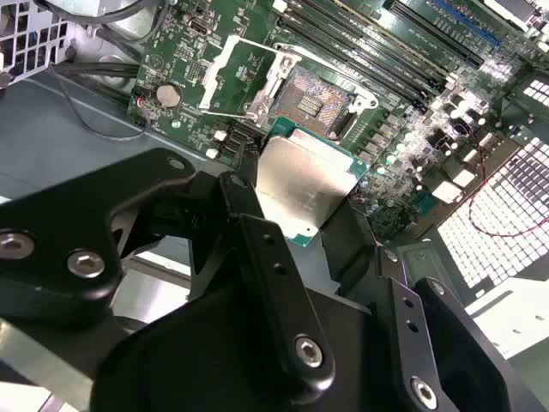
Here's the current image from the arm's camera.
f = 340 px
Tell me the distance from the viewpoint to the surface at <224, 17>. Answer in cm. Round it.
26 cm or so.
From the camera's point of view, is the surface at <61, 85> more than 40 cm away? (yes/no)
no
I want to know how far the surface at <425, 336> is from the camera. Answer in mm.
Estimated at 84 mm.
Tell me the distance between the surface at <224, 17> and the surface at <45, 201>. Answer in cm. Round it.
That's roughly 24 cm.
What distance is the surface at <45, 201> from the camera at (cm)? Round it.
Somewhere near 7 cm.
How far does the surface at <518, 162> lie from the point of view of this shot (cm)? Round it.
About 28 cm from the camera.
